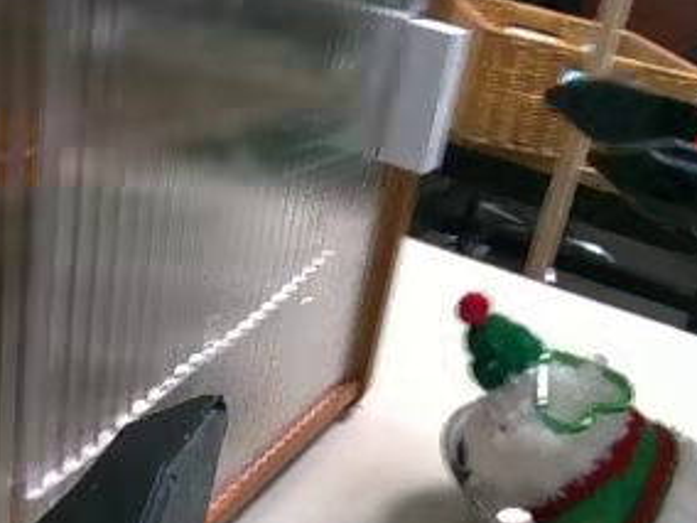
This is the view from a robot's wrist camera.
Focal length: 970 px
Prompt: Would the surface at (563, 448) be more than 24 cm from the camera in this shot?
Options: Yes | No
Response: Yes

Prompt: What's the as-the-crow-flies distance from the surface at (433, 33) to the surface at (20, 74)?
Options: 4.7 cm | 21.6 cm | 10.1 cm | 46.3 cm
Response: 21.6 cm

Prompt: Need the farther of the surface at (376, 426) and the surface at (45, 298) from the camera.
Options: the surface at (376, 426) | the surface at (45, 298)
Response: the surface at (376, 426)

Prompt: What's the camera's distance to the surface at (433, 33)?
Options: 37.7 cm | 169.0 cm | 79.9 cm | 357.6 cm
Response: 37.7 cm

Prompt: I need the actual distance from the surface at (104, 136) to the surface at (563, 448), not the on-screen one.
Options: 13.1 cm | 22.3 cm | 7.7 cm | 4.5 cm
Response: 22.3 cm

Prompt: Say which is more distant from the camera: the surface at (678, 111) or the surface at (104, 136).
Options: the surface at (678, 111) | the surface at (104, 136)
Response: the surface at (678, 111)

